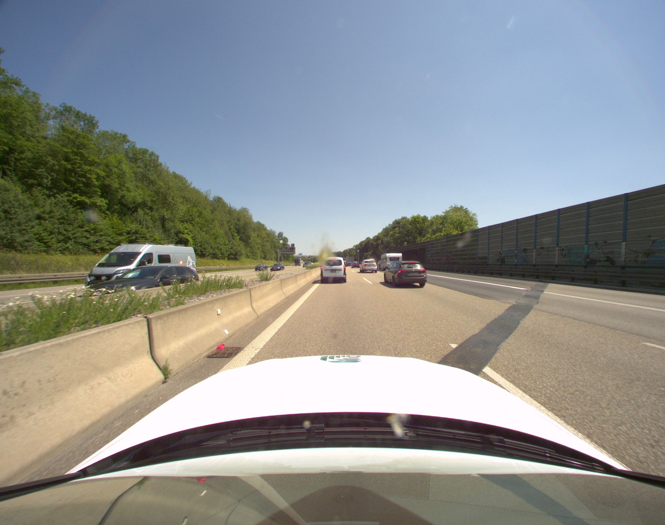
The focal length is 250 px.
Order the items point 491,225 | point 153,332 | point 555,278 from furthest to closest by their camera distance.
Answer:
point 491,225
point 555,278
point 153,332

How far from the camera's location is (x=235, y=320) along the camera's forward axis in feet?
17.9

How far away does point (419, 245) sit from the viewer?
47205mm

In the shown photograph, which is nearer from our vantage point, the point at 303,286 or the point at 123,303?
the point at 123,303

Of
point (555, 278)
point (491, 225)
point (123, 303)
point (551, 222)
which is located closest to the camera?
point (123, 303)

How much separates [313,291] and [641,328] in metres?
10.4

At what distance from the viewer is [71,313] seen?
288 cm

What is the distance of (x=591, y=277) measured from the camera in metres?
15.2

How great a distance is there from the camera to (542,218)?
62.2 feet

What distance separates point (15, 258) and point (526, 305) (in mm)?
32783

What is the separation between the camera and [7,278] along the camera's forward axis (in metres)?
15.6

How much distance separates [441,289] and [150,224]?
145 ft

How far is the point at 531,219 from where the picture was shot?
19992 mm

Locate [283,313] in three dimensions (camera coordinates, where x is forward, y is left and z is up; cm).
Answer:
(711, 153, -148)

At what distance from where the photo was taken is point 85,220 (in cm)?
2917

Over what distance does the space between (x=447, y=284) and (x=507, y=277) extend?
9.05 meters

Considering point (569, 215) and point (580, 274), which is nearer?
point (580, 274)

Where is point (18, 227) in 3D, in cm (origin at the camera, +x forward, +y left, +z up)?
(2086, 2675, 277)

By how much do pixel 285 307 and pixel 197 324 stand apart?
400 cm

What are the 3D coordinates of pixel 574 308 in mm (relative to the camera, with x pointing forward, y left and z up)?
(7278, -6939, -1379)

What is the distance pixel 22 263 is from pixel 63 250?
776 cm

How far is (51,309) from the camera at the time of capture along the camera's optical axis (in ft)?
10.6
